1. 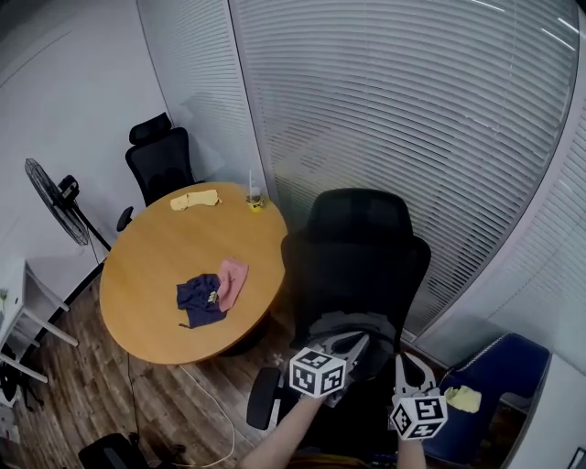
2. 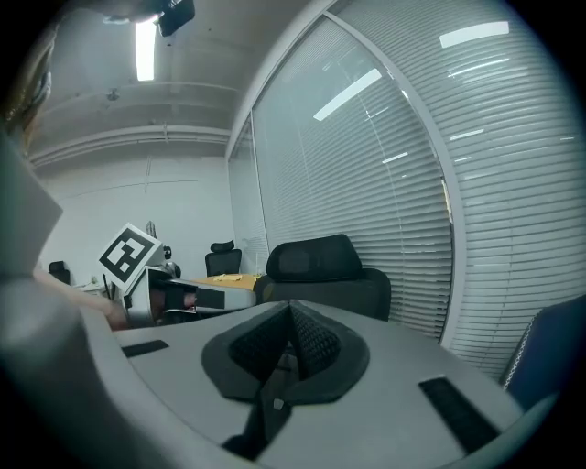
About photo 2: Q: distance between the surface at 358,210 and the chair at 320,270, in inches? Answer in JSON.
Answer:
{"estimate_in": 10.5}
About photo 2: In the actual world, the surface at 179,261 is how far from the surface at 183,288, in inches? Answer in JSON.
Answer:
{"estimate_in": 82.6}
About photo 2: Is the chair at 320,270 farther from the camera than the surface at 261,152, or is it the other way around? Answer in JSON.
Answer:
{"estimate": "surface at 261,152"}
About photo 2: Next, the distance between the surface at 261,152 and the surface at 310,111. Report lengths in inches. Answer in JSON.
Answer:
{"estimate_in": 22.2}
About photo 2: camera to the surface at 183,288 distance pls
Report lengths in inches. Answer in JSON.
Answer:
{"estimate_in": 4.7}
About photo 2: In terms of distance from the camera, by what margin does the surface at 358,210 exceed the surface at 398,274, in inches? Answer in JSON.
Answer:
{"estimate_in": 4.0}
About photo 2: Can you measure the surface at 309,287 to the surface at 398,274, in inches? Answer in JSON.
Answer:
{"estimate_in": 12.6}
